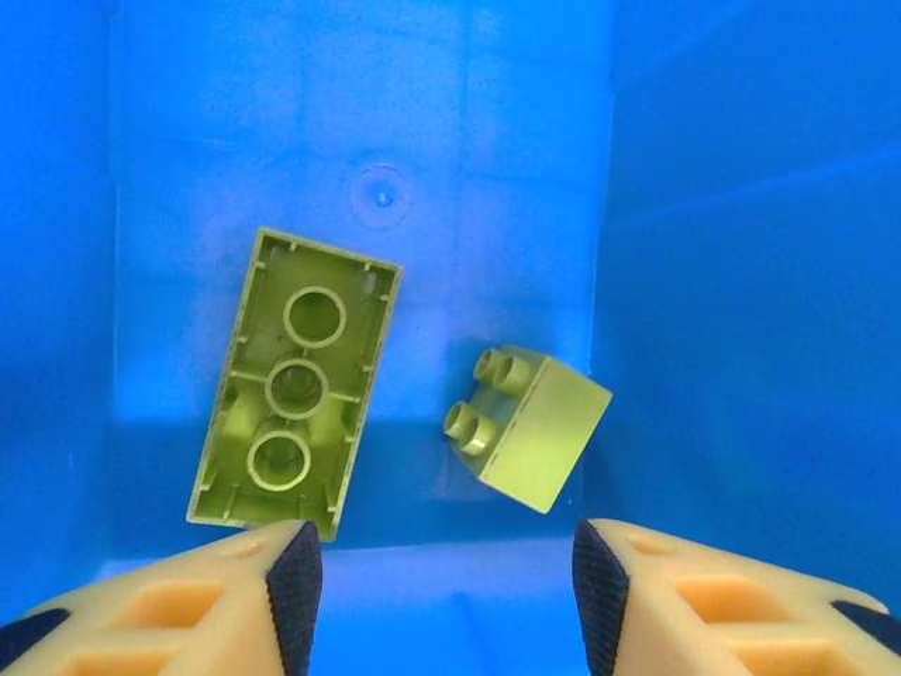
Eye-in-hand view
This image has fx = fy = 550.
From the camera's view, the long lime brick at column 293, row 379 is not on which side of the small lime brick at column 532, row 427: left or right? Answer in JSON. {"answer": "right"}
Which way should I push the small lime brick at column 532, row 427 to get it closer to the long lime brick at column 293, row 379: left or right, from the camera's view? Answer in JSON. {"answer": "left"}
